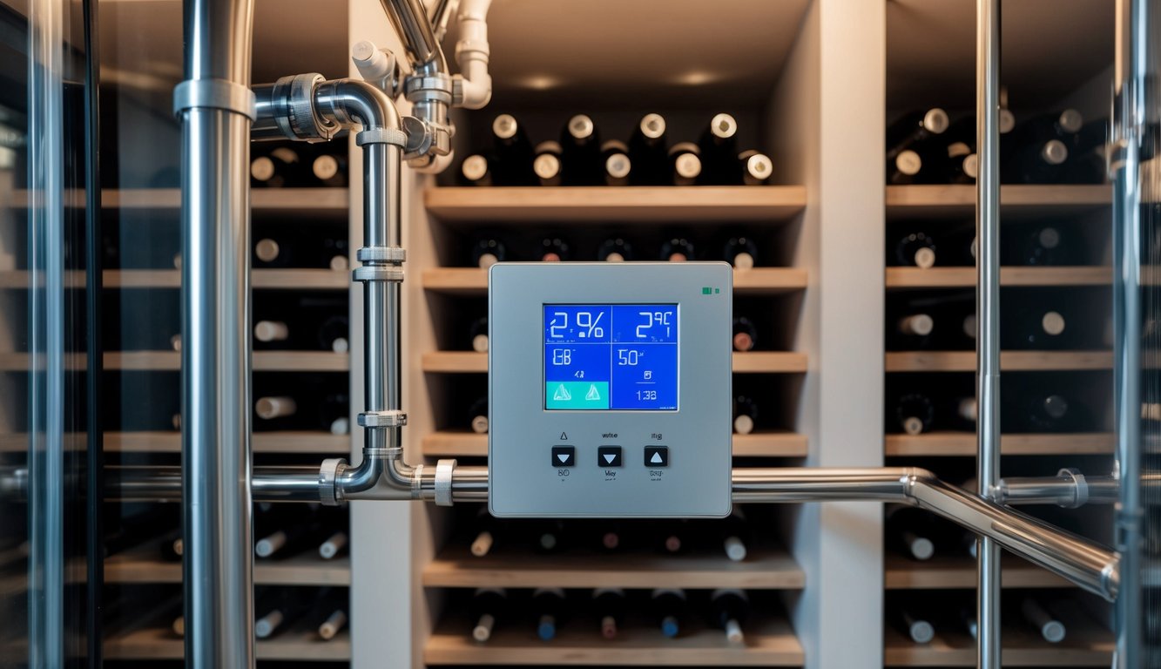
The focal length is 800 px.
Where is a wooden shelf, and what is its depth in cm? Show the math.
Position in the image: (739, 281)
Endpoints: (422, 281), (806, 281)
Span in the image = 806 - 422 = 384 px
Physical span ≈ 56.0 cm
Distance from the camera = focal length * physical span / span in the image = 800 * 56.0 / 384 = 116.7 cm
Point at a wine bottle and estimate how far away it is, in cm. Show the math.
Position in the image: (916, 148)
Endpoints: (901, 184), (933, 107)
Span in the image = sqrt((933 - 901)^2 + (184 - 107)^2) = 83 px
Physical span ≈ 12.7 cm
Distance from the camera = focal length * physical span / span in the image = 800 * 12.7 / 83 = 122.4 cm
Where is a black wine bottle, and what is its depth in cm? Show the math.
Position in the image: (649, 152)
Endpoints: (648, 185), (649, 114)
Span in the image = sqrt((649 - 648)^2 + (185 - 114)^2) = 71 px
Physical span ≈ 11.7 cm
Distance from the camera = focal length * physical span / span in the image = 800 * 11.7 / 71 = 131.8 cm
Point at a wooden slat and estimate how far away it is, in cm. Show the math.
Position in the image: (739, 361)
Endpoints: (425, 361), (805, 361)
Span in the image = 805 - 425 = 380 px
Physical span ≈ 55.3 cm
Distance from the camera = focal length * physical span / span in the image = 800 * 55.3 / 380 = 116.4 cm
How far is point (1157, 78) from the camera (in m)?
0.54
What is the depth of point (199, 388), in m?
0.67
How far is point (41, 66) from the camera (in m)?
0.82
